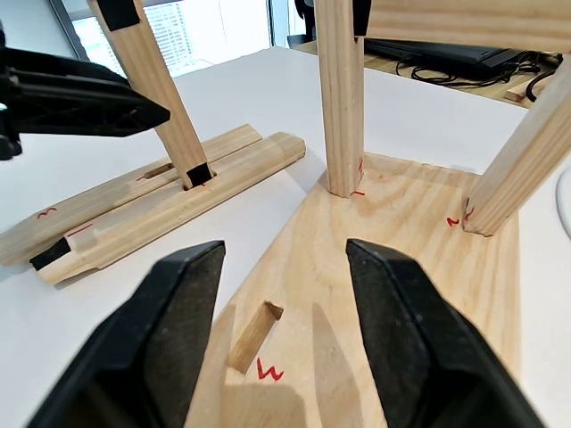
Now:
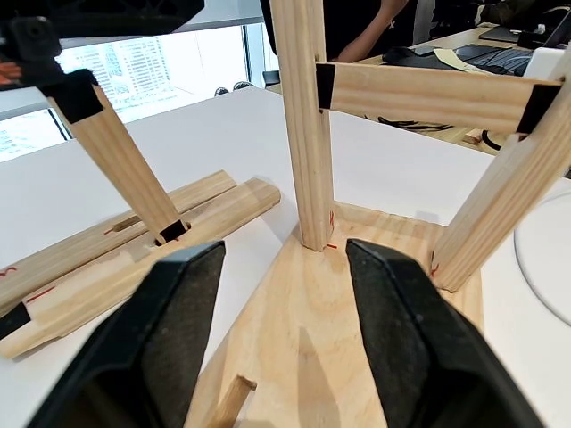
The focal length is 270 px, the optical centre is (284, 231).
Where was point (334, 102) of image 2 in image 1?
[370, 27]
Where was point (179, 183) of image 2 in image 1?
[207, 136]
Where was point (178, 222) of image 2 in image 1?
[205, 166]
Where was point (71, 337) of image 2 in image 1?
[108, 271]
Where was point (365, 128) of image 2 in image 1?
[398, 85]
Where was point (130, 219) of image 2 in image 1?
[161, 168]
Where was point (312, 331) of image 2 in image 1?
[338, 267]
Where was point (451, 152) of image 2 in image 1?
[490, 108]
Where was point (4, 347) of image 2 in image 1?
[45, 273]
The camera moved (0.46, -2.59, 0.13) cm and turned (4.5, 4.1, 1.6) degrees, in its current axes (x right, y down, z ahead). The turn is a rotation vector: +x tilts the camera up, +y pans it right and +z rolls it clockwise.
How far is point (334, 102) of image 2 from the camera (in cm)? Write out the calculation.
Same point in image 1: (370, 27)
Lens distortion: small
Corrected for the turn = (370, 27) rotated by (-4.5, -4.1, -1.6) degrees = (340, 60)
Disparity in y = 60 − 102 = -42 px
Pixels from centre = 60 − 231 = -171 px
Depth = (focal length × move down − pixels from centre × move ahead) / disparity = (270 × (-2.59) − (-171) × 0.13) / (-42) = (-699.3 − (-22.23)) / (-42) = -677.07 / (-42) = 16.1 cm
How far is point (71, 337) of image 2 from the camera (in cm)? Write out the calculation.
Same point in image 1: (108, 271)
Lens distortion: small
Corrected for the turn = (108, 271) rotated by (-4.5, -4.1, -1.6) degrees = (77, 301)
Disparity in y = 301 − 337 = -36 px
Pixels from centre = 301 − 231 = 70 px
Depth = (focal length × move down − pixels from centre × move ahead) / disparity = (270 × (-2.59) − 70 × 0.13) / (-36) = (-699.3 − 9.1) / (-36) = -708.4 / (-36) = 19.7 cm
